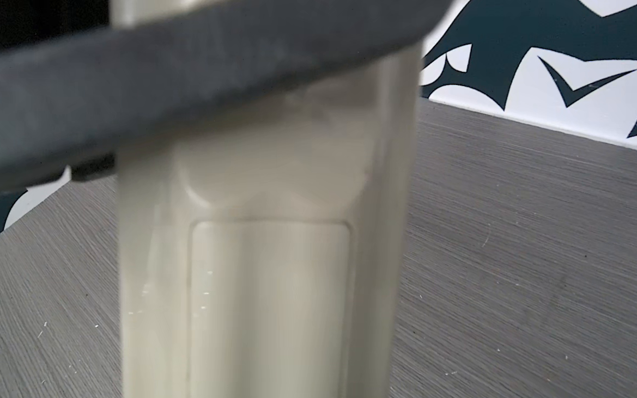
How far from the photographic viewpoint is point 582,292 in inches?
13.84

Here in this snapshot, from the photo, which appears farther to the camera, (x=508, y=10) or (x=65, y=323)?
(x=508, y=10)

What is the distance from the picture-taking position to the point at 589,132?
498 millimetres

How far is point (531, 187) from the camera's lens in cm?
43.0

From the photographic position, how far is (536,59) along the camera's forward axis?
480 mm

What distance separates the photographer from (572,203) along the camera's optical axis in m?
0.41

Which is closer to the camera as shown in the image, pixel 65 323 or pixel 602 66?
pixel 65 323

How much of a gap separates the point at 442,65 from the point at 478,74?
0.05m

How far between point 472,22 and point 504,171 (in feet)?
0.60

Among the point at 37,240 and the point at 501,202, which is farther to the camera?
the point at 37,240

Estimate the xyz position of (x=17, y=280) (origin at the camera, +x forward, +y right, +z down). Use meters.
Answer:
(0.416, -0.390, 0.100)

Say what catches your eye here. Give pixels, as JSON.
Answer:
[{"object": "remote control", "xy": [264, 153]}]

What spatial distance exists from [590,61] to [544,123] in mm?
83

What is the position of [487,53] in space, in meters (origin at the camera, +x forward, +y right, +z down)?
(0.503, 0.205, -0.172)

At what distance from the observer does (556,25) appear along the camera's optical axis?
0.45 m

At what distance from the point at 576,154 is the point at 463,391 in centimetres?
28.7

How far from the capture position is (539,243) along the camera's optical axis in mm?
385

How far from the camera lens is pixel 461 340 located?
0.33 m
